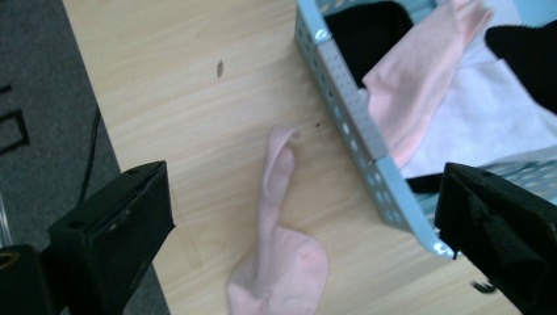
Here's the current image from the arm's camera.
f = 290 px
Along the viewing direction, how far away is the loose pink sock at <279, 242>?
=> Around 23.7 cm.
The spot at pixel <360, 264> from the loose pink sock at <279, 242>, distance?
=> Around 7.0 cm.
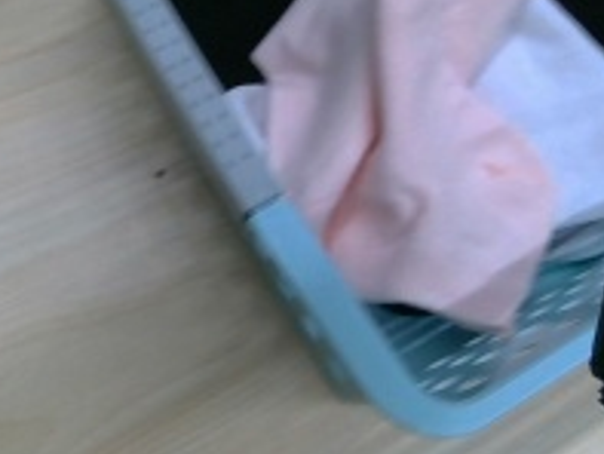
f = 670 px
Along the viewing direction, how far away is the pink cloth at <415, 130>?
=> Around 21.1 cm.
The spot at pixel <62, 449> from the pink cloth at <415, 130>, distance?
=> Around 15.2 cm.
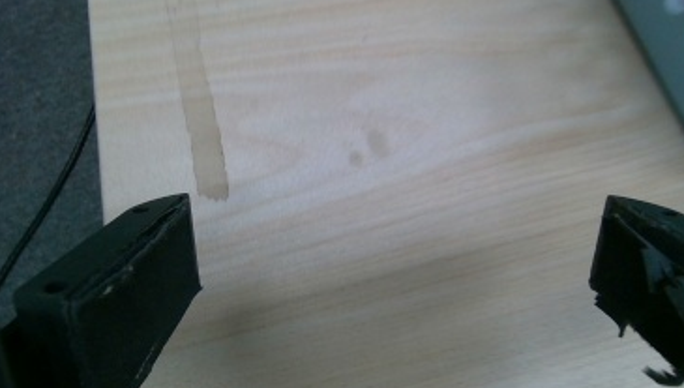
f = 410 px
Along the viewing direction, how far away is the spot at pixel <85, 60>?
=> Around 84.8 cm.
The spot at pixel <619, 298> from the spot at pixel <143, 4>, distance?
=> Around 16.5 cm.
